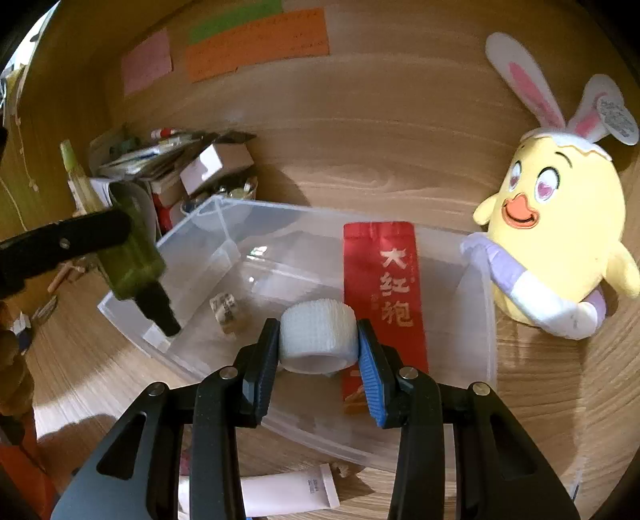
Query: Along the viewing direction, how far away is the spot at x=122, y=297?
Result: about 10.6cm
Query: Check whether the distance from the camera to the spot at x=379, y=147 is below 30cm.
Result: yes
Query: Which of the spot at x=276, y=186 and the spot at x=189, y=190 is at the greater distance from the camera?
Result: the spot at x=276, y=186
Query: How far does the camera sit from the spot at x=147, y=85?
Result: about 25.7cm
Query: What depth does the camera see the spot at x=304, y=146 at?
Result: about 28.2cm
